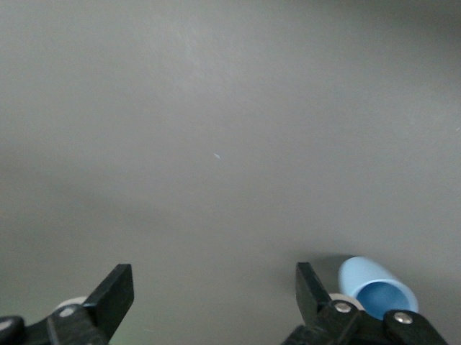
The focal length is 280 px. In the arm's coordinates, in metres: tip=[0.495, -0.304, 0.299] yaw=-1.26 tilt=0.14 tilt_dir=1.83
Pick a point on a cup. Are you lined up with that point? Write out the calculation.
Cup: at (365, 280)
Going straight down, the gripper lands at: (253, 198)
Error right in the picture: about 0.153 m
Error up in the picture: about -0.094 m
Picture right, in the arm's axes = (cos(yaw), sin(yaw)) = (cos(-1.26), sin(-1.26)) = (0.306, -0.952)
Picture up, in the arm's axes = (-sin(yaw), cos(yaw)) = (0.952, 0.306)
Move = error right * picture right + error up * picture up = 0.153 * (0.306, -0.952) + (-0.094) * (0.952, 0.306) = (-0.043, -0.174) m
Target = tip + move = (0.495, -0.304) + (-0.043, -0.174) = (0.452, -0.478) m
Length of the move = sqrt((-0.043)^2 + (-0.174)^2) = 0.179 m
Lined up (within 0.02 m)? 0.179 >= 0.02, so no
